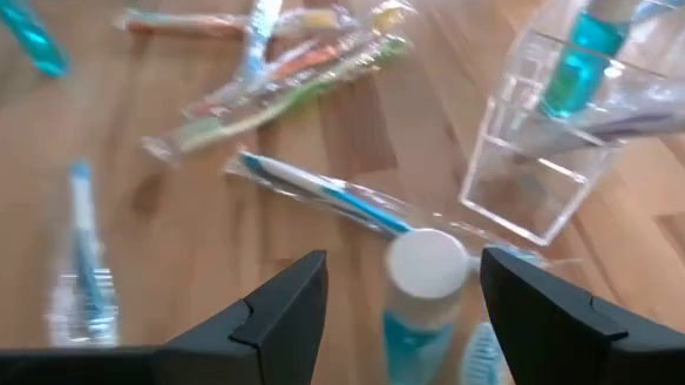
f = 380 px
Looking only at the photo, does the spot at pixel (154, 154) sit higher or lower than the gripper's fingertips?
higher
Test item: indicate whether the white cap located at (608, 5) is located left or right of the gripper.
right
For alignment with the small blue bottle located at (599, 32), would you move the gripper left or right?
right
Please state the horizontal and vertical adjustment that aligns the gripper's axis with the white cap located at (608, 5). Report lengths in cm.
right 10.7 centimeters, up 8.0 centimeters
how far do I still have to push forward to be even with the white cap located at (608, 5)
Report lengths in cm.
about 11.6 centimeters
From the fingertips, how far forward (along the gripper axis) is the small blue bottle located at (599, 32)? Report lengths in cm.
about 12.0 centimeters
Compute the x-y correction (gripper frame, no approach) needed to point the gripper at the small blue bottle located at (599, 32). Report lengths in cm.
right 10.8 centimeters, up 6.7 centimeters
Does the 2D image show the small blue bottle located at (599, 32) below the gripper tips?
no
